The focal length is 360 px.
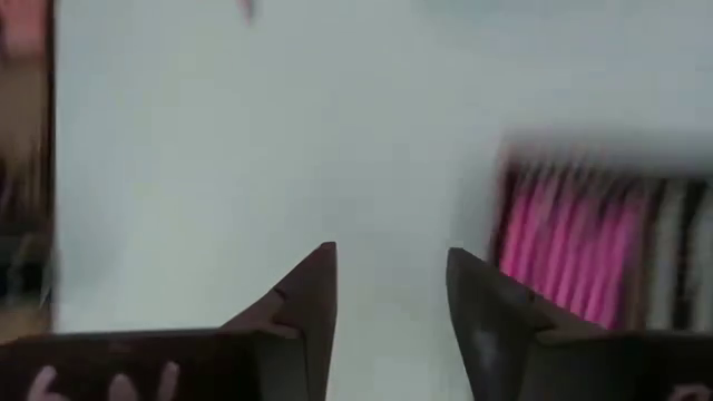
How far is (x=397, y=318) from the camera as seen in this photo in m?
0.244

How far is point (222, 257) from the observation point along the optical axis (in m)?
0.266

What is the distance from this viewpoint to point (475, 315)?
8.4 centimetres

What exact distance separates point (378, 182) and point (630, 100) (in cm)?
16.2

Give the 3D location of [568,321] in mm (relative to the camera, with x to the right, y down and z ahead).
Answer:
(37, 21, 63)

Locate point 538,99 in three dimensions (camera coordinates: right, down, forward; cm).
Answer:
(11.3, -6.5, 22.8)

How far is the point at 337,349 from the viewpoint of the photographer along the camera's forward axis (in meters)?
0.251

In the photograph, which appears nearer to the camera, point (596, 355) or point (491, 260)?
point (596, 355)

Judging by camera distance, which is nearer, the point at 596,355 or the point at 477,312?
the point at 596,355

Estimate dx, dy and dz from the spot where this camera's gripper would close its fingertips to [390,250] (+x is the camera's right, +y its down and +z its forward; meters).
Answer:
(0.009, 0.014, 0.135)

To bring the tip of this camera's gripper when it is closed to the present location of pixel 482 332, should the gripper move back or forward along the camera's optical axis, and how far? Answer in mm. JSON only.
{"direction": "back", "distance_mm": 29}

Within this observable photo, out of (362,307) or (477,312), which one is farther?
(362,307)

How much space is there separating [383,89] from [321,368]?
0.660 ft

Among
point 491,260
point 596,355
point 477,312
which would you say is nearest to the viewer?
point 596,355

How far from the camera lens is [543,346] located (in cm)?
5.9

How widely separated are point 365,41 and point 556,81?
0.126m

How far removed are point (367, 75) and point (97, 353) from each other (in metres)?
0.237

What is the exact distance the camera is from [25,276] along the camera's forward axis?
26.4cm

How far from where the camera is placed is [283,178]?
258mm

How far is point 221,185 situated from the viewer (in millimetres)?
266

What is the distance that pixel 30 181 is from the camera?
0.947 feet

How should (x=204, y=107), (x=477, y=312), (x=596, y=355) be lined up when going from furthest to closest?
(x=204, y=107)
(x=477, y=312)
(x=596, y=355)

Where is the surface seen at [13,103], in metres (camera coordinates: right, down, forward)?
(-0.290, -0.083, 0.300)

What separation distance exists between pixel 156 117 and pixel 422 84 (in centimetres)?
20.2

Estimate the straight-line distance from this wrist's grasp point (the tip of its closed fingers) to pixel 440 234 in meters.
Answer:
0.136

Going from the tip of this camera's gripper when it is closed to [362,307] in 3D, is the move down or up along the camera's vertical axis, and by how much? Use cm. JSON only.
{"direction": "down", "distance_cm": 5.4}

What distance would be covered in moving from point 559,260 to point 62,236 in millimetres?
368
